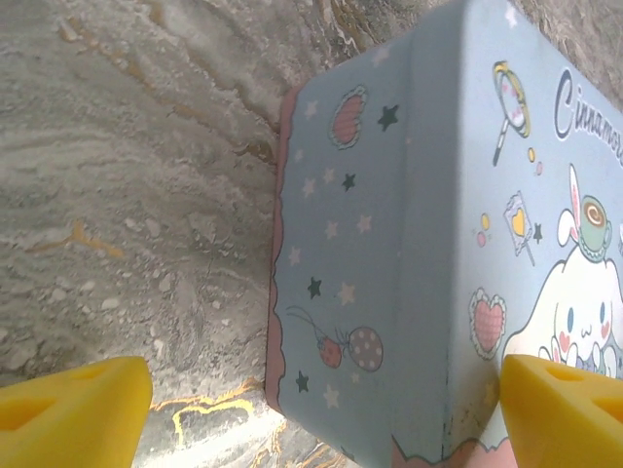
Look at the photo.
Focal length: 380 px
what is distance between the surface at 252,63 and the surface at 459,52
A rough figure will do. Write numbers in words.
seventy-seven millimetres

camera to the surface at 459,52 distance pls
A rough figure will do. Write numbers in words.
seventy-eight millimetres

which of the surface at 21,392 and the surface at 74,166 does the camera see from farther away
the surface at 74,166

Camera distance of the surface at 252,63? A rough figure will do. Write numbers in words.
one hundred thirty-two millimetres

Measure how far the surface at 271,214 and the surface at 74,166 are from each other. A rough figure will do. Write numbers in words.
sixty-three millimetres

So how far away from us is the surface at 203,33 in this picture? A rough figure will do. Write numbers in words.
one hundred twenty-one millimetres

Estimate the camera's range to the surface at 76,284. A rough figure will do. Write numbers in words.
ninety-nine millimetres

What distance separates the surface at 21,392 from the surface at 203,33? A rough figure will do. Write numbers in words.
one hundred eight millimetres

